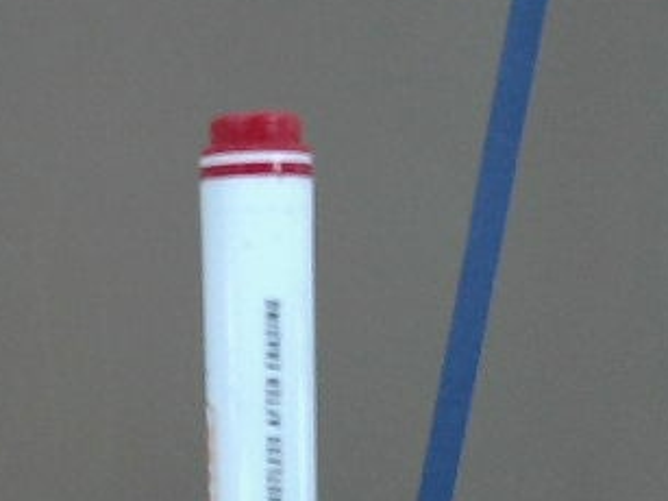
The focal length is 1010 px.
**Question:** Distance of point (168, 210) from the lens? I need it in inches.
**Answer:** 10.7 inches

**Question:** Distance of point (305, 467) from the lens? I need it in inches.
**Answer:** 4.5 inches

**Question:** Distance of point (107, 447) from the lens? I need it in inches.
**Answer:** 10.5 inches

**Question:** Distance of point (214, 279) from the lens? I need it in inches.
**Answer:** 4.5 inches

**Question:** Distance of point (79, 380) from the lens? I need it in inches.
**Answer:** 10.4 inches

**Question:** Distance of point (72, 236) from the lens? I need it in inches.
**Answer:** 10.5 inches

